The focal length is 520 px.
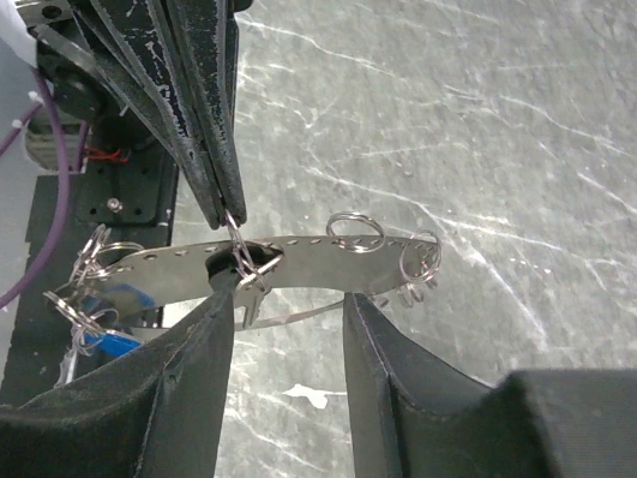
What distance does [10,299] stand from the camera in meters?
0.40

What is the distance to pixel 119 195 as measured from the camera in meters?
0.46

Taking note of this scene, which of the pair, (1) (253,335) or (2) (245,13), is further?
(2) (245,13)

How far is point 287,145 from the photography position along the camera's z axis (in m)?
0.49

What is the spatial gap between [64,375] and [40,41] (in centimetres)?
24.8

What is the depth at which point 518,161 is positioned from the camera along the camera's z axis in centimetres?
48.1

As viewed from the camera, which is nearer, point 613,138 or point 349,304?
point 349,304

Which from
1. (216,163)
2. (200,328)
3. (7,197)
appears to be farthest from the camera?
(7,197)

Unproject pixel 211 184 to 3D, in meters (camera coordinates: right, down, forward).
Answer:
(-0.031, -0.016, 0.151)

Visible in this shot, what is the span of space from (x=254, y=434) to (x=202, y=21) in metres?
0.33

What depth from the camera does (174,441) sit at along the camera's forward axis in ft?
0.27

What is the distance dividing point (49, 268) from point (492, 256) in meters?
0.38

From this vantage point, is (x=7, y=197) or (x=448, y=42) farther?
(x=448, y=42)

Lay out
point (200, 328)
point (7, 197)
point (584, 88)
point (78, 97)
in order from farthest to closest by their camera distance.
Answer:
1. point (584, 88)
2. point (7, 197)
3. point (78, 97)
4. point (200, 328)

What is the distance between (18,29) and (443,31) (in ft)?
1.27

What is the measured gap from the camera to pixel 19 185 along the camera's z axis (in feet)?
1.53

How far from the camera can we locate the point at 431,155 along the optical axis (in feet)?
1.59

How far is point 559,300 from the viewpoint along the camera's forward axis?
0.43 meters

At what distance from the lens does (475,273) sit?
0.44 metres

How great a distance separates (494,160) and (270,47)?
24.9 centimetres

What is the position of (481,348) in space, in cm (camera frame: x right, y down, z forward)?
(13.0, 8.8, 41.8)

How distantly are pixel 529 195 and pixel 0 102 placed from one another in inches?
20.07

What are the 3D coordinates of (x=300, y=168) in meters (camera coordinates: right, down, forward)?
(-0.017, -0.064, 0.479)
